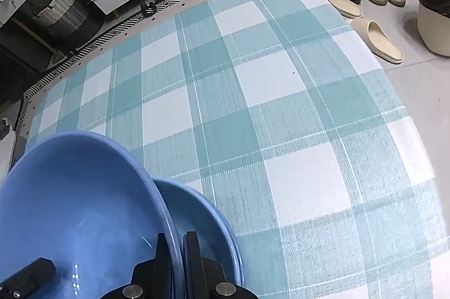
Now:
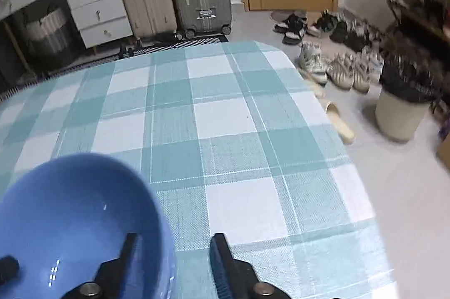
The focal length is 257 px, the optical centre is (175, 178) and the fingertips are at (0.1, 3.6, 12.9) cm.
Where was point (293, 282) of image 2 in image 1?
[357, 255]
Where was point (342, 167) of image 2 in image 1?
[398, 121]
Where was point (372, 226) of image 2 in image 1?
[432, 188]
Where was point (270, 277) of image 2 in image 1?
[334, 252]
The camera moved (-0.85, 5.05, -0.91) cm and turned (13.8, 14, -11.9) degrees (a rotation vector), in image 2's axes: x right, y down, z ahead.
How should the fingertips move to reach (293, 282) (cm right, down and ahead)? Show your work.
Same point in image 1: (357, 255)
Lens distortion: too large to triangulate
Depth by eye ≈ 20.0 cm
Right of the camera ≈ 10.6 cm
Down from the camera ≈ 9.4 cm
Offset = (right, down, depth) - fingertips = (10.6, 9.4, 20.0) - (0.1, 3.6, 12.9) = (10.5, 5.8, 7.1) cm
Would the fingertips close on that exact spot? no
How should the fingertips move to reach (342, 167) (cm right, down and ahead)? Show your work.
Same point in image 1: (398, 121)
Lens distortion: large, but it mostly cancels out here
With the camera's turn undone = (398, 121) rotated by (-13.8, -14, 11.9) degrees = (305, 221)
Shift in y = 221 - 167 = 54 px
Pixels from centre = 221 - 178 = 43 px
Depth = (focal length · move down - pixels from centre · move ahead) / shift = (257 · 5.05 - 43 · (-0.91)) / 54 = (1297.85 - (-39.13)) / 54 = 1336.98 / 54 = 24.8 cm
Right of the camera ≈ 19.1 cm
Down from the camera ≈ -1.3 cm
Offset = (right, down, depth) - fingertips = (19.1, -1.3, 24.8) - (0.1, 3.6, 12.9) = (19.0, -4.9, 11.9) cm
Would the fingertips close on that exact spot? no
